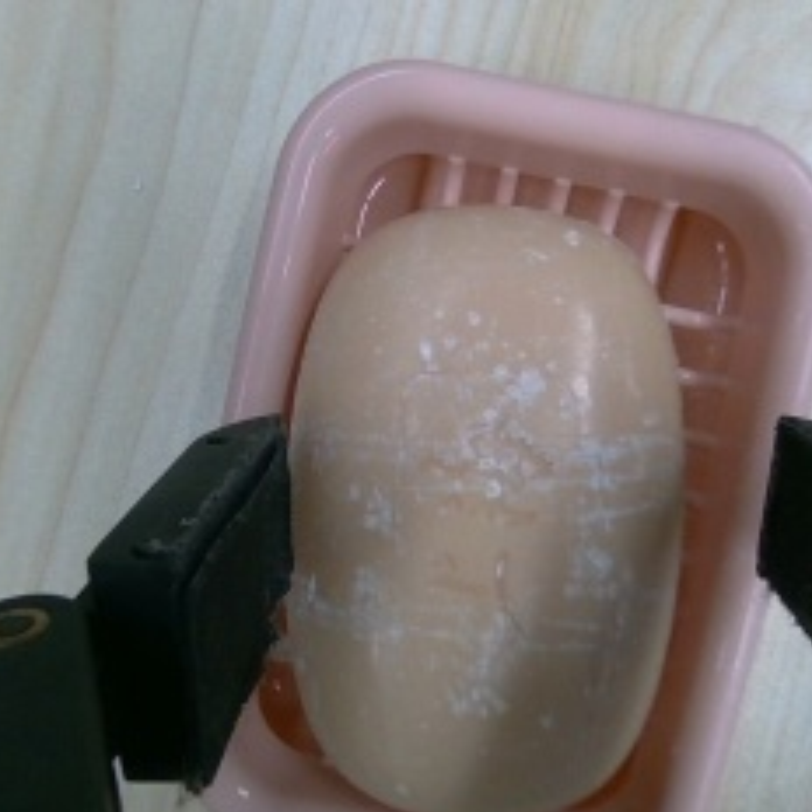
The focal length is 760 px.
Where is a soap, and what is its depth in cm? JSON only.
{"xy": [484, 509], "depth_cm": 10.0}
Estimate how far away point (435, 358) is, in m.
0.100
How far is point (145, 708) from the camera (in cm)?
6.9
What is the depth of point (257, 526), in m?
0.081
